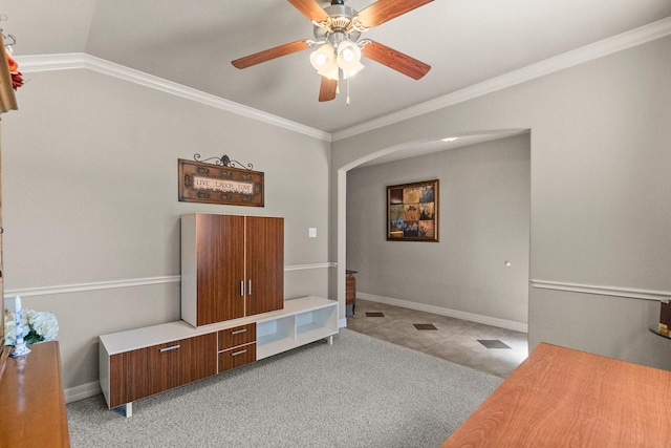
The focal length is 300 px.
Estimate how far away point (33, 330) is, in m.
1.513
